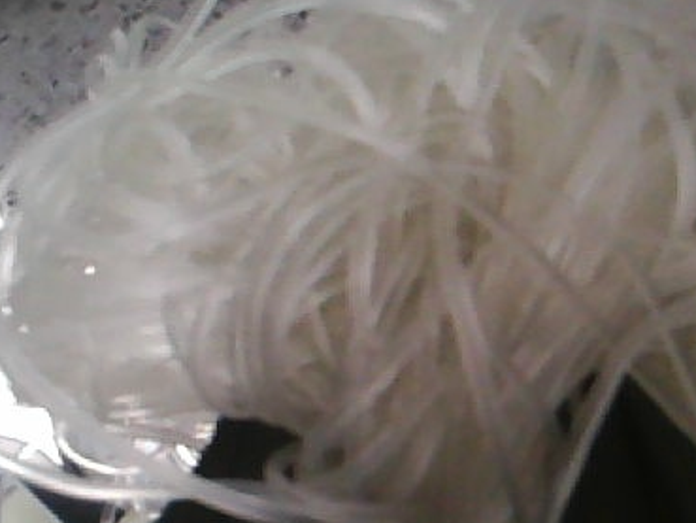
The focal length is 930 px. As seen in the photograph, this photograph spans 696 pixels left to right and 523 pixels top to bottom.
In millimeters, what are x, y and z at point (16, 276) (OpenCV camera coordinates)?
(-38, 2, 112)

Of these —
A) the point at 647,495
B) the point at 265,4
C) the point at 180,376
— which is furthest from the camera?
the point at 265,4

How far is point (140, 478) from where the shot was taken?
9.9 centimetres

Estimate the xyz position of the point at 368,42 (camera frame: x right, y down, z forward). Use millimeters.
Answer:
(3, -27, 114)

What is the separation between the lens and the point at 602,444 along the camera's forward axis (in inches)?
3.37

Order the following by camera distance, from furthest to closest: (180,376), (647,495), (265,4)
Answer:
(265,4) > (180,376) > (647,495)

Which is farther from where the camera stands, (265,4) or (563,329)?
(265,4)

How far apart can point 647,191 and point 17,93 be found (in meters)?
0.134

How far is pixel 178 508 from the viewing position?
0.081 meters

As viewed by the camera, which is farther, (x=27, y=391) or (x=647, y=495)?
(x=27, y=391)

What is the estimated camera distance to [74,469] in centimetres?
12.1

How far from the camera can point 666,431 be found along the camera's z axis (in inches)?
3.31

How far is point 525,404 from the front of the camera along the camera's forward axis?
90 mm

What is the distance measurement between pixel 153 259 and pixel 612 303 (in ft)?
0.167

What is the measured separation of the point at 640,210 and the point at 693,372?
1.9cm

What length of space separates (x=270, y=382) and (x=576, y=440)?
30 mm

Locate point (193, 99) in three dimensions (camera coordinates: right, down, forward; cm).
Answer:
(-1.9, -2.0, 11.2)

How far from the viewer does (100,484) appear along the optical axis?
0.360ft

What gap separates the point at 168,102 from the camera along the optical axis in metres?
0.113

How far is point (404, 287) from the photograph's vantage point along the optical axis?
0.096 m

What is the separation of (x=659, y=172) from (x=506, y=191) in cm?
2.0

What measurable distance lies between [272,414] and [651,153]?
0.052 meters
